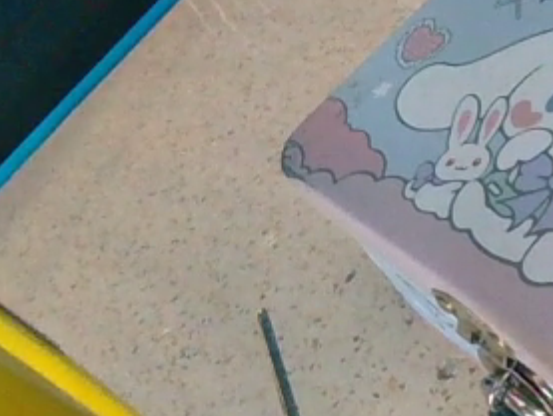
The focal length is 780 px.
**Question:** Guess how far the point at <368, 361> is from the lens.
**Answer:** Roughly 248 mm from the viewpoint.

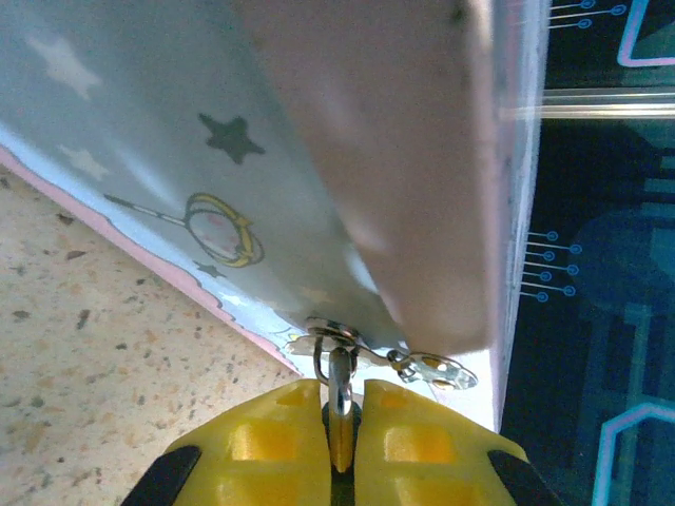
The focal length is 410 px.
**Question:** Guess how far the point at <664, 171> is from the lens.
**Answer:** Roughly 679 mm from the viewpoint.

